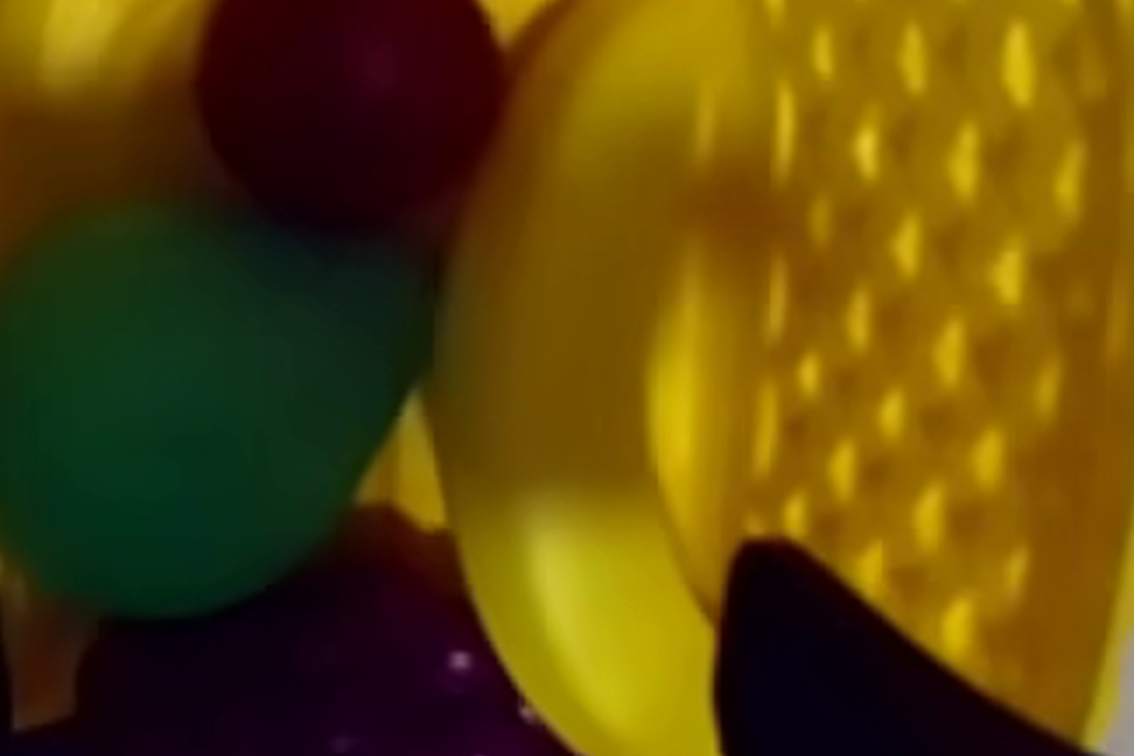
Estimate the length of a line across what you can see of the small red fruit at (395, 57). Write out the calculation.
True size ~ 4.5 cm
Edge pixels: (209, 17), (507, 81)
Size in pixels = sqrt((507 - 209)**2 + (81 - 17)**2) = 305 px
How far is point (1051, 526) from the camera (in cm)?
17.6
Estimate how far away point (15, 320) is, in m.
0.183
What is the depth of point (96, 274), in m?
0.183
